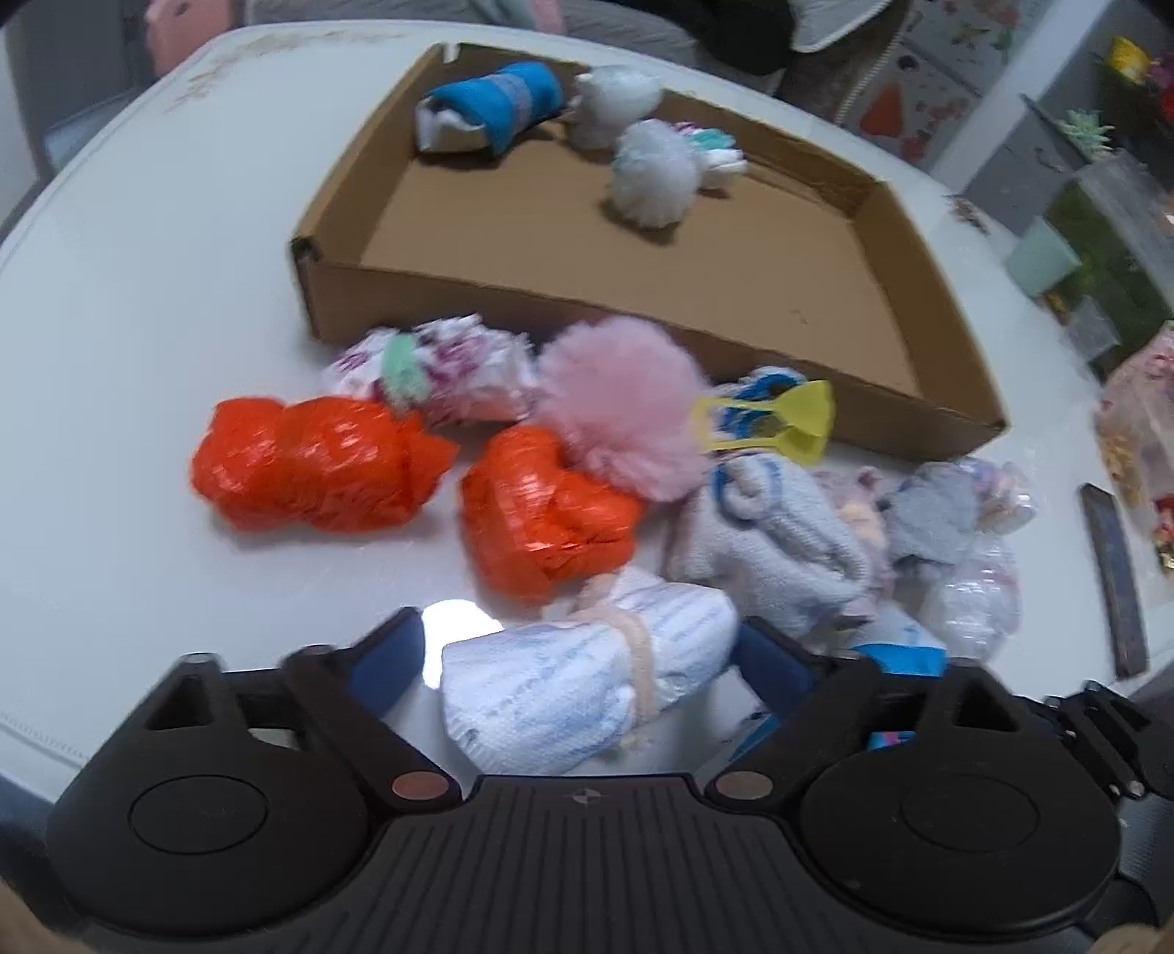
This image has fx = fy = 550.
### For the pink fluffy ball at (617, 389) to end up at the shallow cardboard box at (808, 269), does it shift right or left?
Right.

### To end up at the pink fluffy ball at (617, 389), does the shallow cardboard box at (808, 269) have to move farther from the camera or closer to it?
Closer.

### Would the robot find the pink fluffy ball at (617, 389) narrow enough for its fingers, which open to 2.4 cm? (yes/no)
No.

